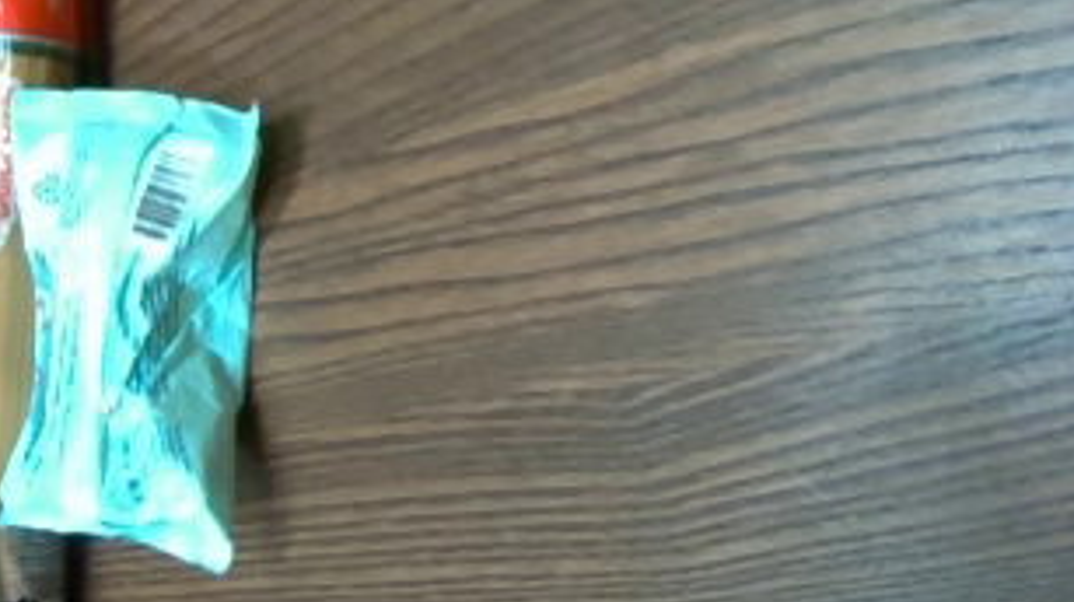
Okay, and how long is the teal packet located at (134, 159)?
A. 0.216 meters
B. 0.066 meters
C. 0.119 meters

C. 0.119 meters

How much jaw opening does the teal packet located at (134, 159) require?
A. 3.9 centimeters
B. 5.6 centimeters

B. 5.6 centimeters

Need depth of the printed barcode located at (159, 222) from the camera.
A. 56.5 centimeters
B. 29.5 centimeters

B. 29.5 centimeters

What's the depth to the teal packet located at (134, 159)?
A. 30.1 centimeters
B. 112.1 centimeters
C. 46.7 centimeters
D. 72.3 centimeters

A. 30.1 centimeters

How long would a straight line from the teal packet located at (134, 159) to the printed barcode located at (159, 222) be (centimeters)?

2.0 centimeters

